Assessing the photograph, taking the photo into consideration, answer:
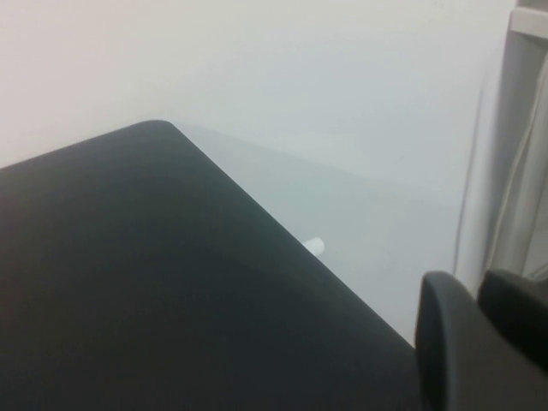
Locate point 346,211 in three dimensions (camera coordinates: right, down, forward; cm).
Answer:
(11.8, 0.0, 76.2)

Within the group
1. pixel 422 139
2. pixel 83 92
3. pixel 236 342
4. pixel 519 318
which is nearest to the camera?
pixel 519 318

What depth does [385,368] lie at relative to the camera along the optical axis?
0.295 meters

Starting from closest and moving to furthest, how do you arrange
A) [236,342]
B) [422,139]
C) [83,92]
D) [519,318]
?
1. [519,318]
2. [236,342]
3. [83,92]
4. [422,139]

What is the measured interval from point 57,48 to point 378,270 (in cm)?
59.3

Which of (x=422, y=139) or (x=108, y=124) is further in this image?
(x=422, y=139)

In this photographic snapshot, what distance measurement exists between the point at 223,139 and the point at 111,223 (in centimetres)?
21.5

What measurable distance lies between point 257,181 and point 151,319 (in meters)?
0.347

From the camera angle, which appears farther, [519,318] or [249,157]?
[249,157]

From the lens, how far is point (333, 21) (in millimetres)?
601

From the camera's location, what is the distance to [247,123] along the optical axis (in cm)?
61.4

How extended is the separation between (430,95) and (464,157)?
0.499 feet

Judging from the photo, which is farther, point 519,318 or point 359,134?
point 359,134

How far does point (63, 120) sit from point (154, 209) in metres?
0.155

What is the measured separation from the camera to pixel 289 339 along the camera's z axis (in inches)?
12.45

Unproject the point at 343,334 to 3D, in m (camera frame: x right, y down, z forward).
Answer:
(0.047, 0.076, 0.318)

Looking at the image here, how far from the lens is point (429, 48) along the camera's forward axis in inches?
27.00

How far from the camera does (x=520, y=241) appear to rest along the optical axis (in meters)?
0.974

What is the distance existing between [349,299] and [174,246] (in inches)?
5.69

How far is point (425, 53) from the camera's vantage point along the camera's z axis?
0.687 meters

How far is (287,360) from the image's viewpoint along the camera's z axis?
0.303m

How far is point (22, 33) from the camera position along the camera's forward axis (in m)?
0.468

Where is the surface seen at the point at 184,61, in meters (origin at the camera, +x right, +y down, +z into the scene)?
(-0.086, -0.158, 0.544)
